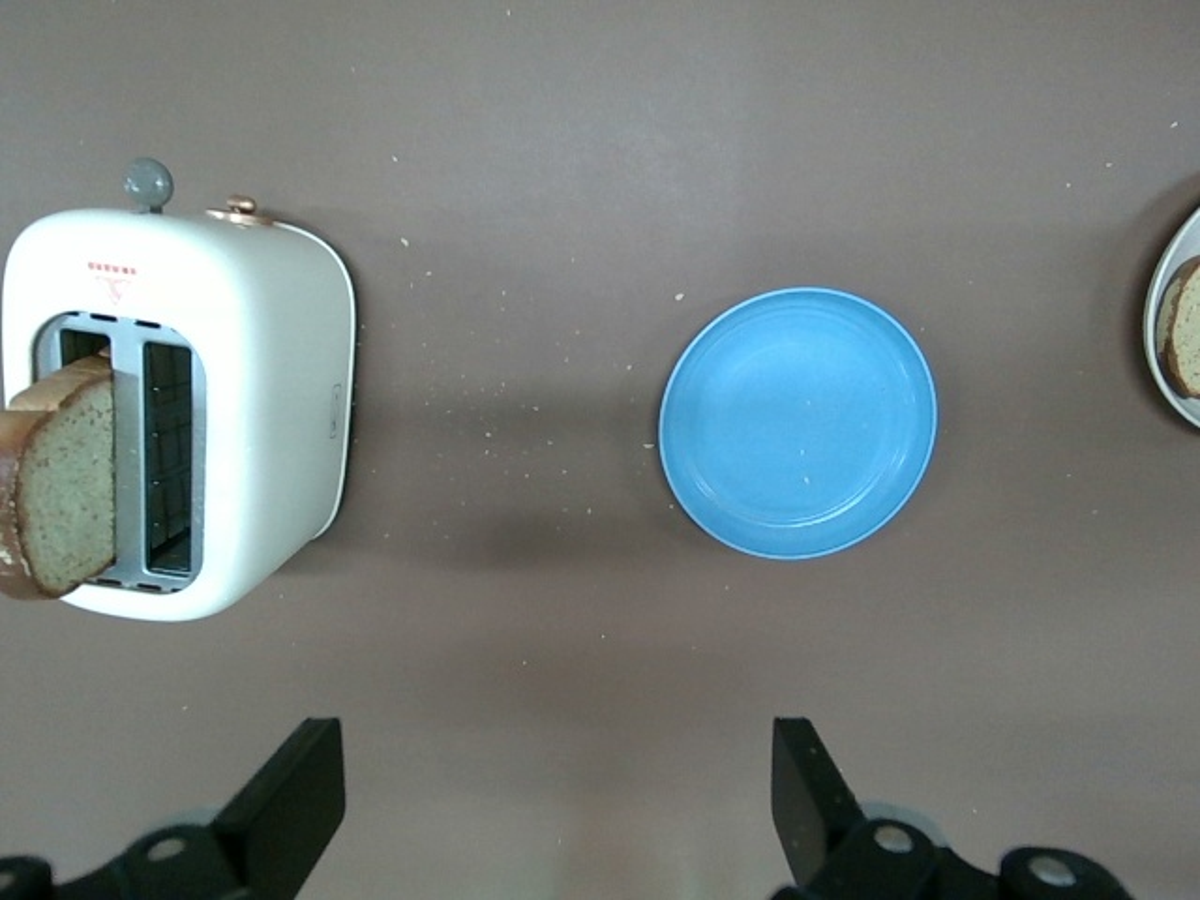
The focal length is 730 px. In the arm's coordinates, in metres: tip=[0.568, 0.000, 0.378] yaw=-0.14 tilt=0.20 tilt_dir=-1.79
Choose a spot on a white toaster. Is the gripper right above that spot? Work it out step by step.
White toaster: pixel (218, 310)
Spot straight below the gripper: (599, 393)
Offset right in the image ~ -0.187 m
Offset up in the image ~ 0.078 m
Image right, in the arm's axes = (cos(yaw), sin(yaw)) = (cos(-0.14), sin(-0.14)) = (0.990, -0.140)
Image up, in the arm's axes = (-sin(yaw), cos(yaw)) = (0.140, 0.990)
Move = offset right * image right + offset up * image up = -0.187 * (0.990, -0.140) + 0.078 * (0.140, 0.990) = (-0.174, 0.103) m
New position = tip + move = (0.568, 0.000) + (-0.174, 0.103) = (0.394, 0.103) m
Distance to move = sqrt((-0.174)**2 + 0.103**2) = 0.202 m
Lined up (within 0.02 m)? 0.202 >= 0.02, so no
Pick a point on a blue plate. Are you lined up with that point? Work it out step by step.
Blue plate: pixel (797, 422)
Spot straight below the gripper: (599, 393)
Offset right in the image ~ 0.145 m
Offset up in the image ~ -0.022 m
Image right, in the arm's axes = (cos(yaw), sin(yaw)) = (cos(-0.14), sin(-0.14)) = (0.990, -0.140)
Image up, in the arm's axes = (-sin(yaw), cos(yaw)) = (0.140, 0.990)
Move = offset right * image right + offset up * image up = 0.145 * (0.990, -0.140) + (-0.022) * (0.140, 0.990) = (0.140, -0.042) m
New position = tip + move = (0.568, 0.000) + (0.140, -0.042) = (0.708, -0.042) m
Distance to move = sqrt(0.140**2 + (-0.042)**2) = 0.146 m
Lined up (within 0.02 m)? 0.146 >= 0.02, so no
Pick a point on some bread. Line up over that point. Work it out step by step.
Bread: pixel (57, 426)
Spot straight below the gripper: (599, 393)
Offset right in the image ~ -0.247 m
Offset up in the image ~ 0.030 m (as if seen from straight overhead; perspective puts the point's pixel below the landing spot)
Image right, in the arm's axes = (cos(yaw), sin(yaw)) = (cos(-0.14), sin(-0.14)) = (0.990, -0.140)
Image up, in the arm's axes = (-sin(yaw), cos(yaw)) = (0.140, 0.990)
Move = offset right * image right + offset up * image up = -0.247 * (0.990, -0.140) + 0.030 * (0.140, 0.990) = (-0.240, 0.064) m
New position = tip + move = (0.568, 0.000) + (-0.240, 0.064) = (0.328, 0.064) m
Distance to move = sqrt((-0.240)**2 + 0.064**2) = 0.248 m
Lined up already (within 0.02 m)? 0.248 >= 0.02, so no
